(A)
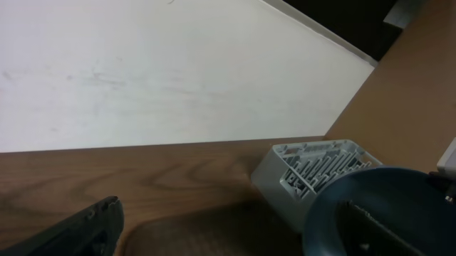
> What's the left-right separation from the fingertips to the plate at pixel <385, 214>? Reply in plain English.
Looks like 8.1 in to the right.
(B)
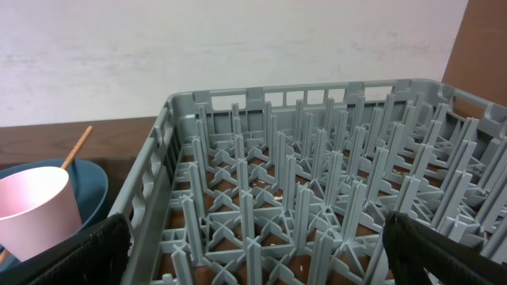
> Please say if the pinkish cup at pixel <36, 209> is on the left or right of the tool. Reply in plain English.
Left for the pinkish cup at pixel <36, 209>.
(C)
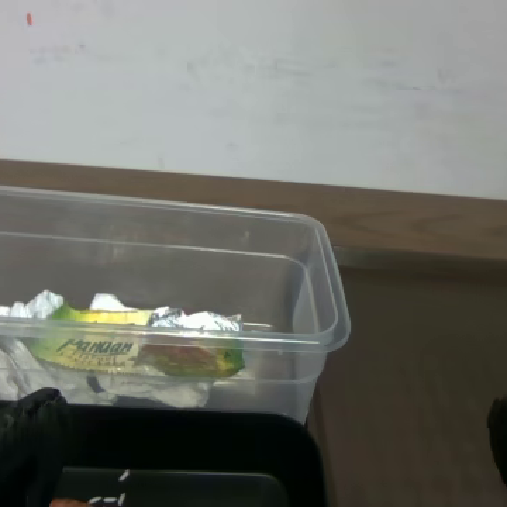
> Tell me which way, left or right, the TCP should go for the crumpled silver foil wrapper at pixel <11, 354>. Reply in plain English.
Left, I think.
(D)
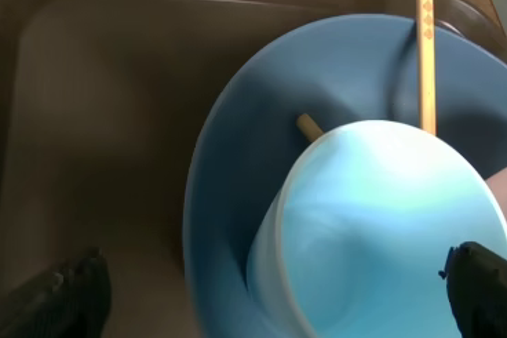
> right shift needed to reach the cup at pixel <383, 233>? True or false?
True.
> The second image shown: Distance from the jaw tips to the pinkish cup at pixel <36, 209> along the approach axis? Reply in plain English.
4.1 in from the fingertips.
